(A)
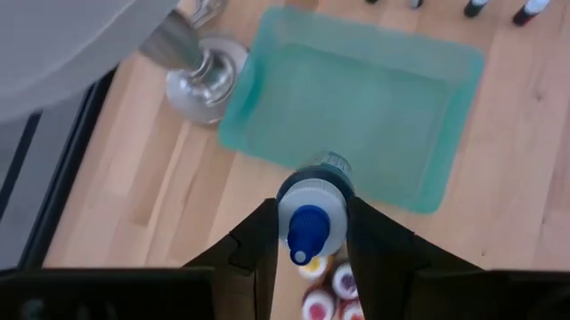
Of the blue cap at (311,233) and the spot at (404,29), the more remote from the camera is the spot at (404,29).
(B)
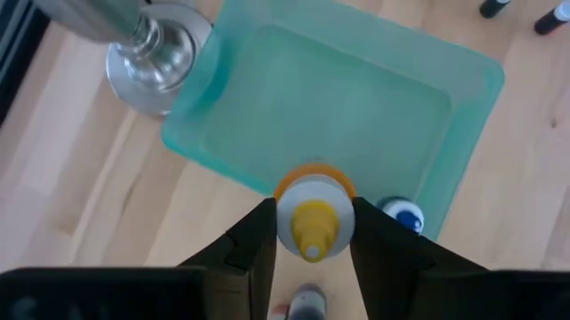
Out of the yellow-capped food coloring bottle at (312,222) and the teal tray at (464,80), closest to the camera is the yellow-capped food coloring bottle.
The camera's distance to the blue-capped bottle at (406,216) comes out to 20 centimetres.
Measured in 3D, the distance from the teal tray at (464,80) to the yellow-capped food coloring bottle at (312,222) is 31 centimetres.
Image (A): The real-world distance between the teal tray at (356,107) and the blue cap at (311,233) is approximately 32 centimetres.
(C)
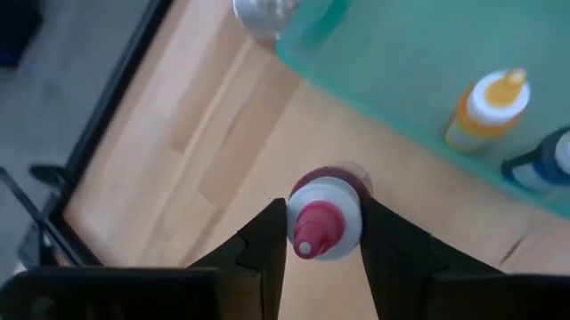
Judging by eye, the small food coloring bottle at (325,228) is 8 centimetres from the camera.
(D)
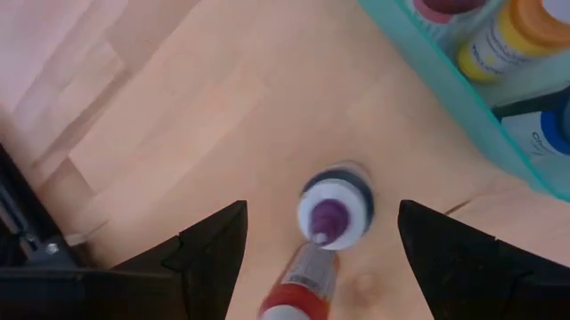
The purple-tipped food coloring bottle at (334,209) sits 13 centimetres from the camera.
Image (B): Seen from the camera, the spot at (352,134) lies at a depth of 31 centimetres.
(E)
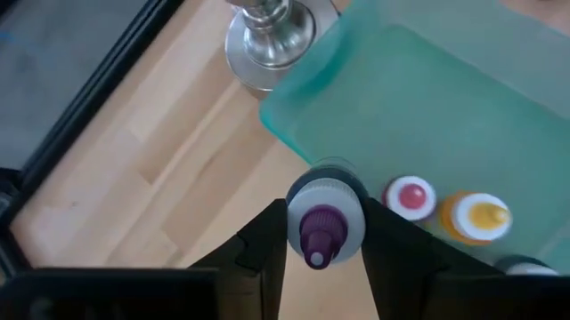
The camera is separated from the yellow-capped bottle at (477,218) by 17 centimetres.
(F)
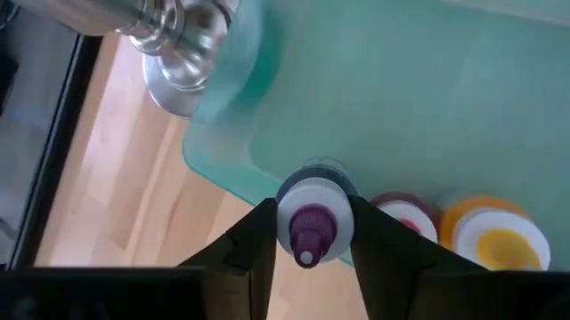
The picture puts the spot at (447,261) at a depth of 6 centimetres.
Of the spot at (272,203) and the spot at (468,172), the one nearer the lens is the spot at (272,203).
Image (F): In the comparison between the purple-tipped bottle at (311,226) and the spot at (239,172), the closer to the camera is the purple-tipped bottle at (311,226).
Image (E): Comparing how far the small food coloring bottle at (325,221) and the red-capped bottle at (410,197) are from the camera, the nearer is the small food coloring bottle.
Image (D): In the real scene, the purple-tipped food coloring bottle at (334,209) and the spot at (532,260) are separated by 7 centimetres, point to point.
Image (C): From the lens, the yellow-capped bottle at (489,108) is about 16 centimetres away.
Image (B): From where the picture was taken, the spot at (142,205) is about 33 centimetres away.
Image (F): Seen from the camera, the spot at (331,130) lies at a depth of 23 centimetres.
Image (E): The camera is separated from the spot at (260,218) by 9 centimetres.
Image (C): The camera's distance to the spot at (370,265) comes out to 7 centimetres.
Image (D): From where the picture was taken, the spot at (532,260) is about 6 centimetres away.
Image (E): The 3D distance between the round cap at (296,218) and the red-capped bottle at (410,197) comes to 11 centimetres.
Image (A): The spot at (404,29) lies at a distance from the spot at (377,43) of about 4 centimetres.
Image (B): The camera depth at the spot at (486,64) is 31 centimetres.
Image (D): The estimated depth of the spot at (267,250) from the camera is 22 centimetres.
